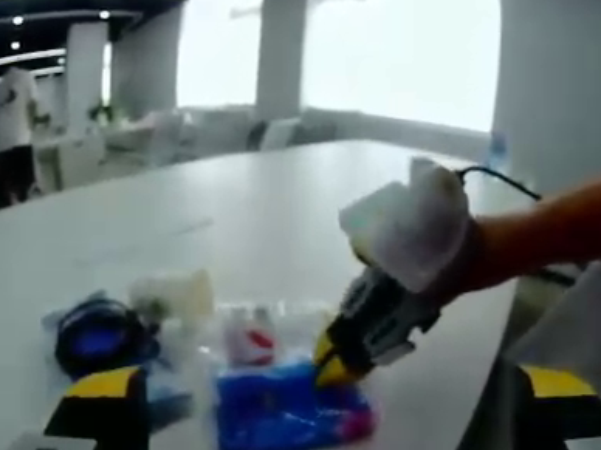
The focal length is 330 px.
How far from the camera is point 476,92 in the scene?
1979mm

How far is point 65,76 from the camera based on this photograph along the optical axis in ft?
13.19

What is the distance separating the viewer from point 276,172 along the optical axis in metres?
1.12

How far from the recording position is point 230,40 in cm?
341.5

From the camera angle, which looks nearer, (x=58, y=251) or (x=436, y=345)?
(x=436, y=345)

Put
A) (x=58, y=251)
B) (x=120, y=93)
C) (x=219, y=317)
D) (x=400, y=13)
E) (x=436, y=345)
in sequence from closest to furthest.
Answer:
(x=219, y=317) < (x=436, y=345) < (x=58, y=251) < (x=400, y=13) < (x=120, y=93)

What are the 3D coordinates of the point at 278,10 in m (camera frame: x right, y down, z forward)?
(-0.275, -2.215, 2.868)

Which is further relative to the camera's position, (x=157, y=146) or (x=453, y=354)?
(x=157, y=146)

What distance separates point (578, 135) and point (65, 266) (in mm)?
2572

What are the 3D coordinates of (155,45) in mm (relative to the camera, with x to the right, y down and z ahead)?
(-2362, -2856, 4329)

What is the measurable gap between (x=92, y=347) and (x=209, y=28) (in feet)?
14.26

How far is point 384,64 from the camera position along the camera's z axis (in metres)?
2.38

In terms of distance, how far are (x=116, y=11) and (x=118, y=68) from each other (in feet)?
4.67

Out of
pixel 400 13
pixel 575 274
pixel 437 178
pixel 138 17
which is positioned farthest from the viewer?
pixel 138 17

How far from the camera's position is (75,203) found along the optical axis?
77.5 cm

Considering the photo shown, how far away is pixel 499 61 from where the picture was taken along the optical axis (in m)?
1.79

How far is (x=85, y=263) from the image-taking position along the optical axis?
18.67 inches

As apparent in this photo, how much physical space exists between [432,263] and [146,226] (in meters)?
0.61

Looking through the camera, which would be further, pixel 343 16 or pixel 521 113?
pixel 343 16

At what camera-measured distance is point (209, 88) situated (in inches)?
150.67

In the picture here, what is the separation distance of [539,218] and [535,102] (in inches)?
88.12

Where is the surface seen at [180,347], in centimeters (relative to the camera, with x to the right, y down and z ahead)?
(-12.3, 12.1, 29.9)

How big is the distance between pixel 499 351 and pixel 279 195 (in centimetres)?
65.9
